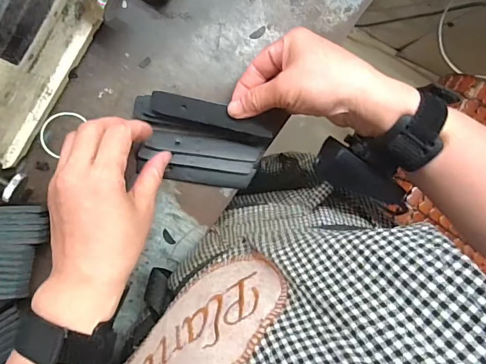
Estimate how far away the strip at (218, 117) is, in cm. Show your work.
Edge pixels: (150, 103), (271, 131)
True size ≈ 10.5 cm
Size in the image = √((271 - 150)² + (131 - 103)²) = 124 px
Focal length ≈ 410 px
Depth = focal length · true size / size in the image = 410 · 10.5 / 124 = 34.7 cm
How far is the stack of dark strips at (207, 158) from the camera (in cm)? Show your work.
Edge pixels: (138, 149), (255, 169)
True size ≈ 10.6 cm
Size in the image = √((255 - 138)² + (169 - 149)²) = 119 px
Depth = focal length · true size / size in the image = 410 · 10.6 / 119 = 36.5 cm
